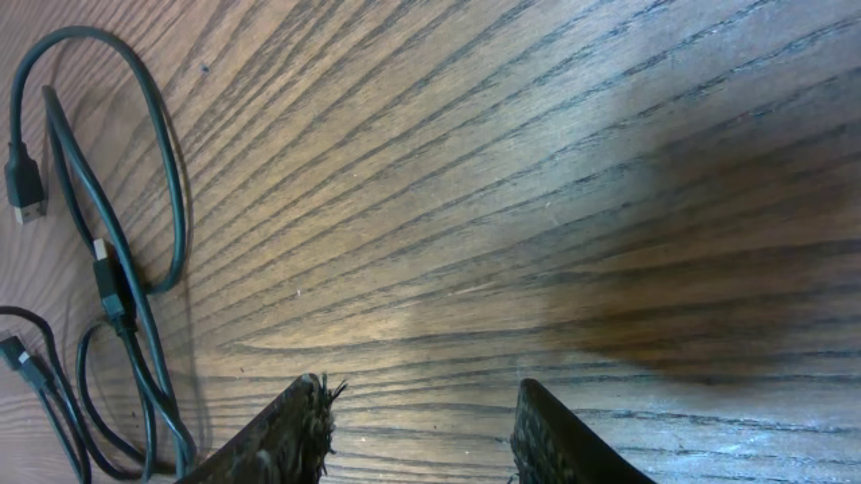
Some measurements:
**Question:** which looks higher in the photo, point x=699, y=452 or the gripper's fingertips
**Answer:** The gripper's fingertips are higher in the photo.

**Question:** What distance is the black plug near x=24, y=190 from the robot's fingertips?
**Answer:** Around 0.27m, I'd say.

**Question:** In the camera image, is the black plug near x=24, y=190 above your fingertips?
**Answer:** Yes.

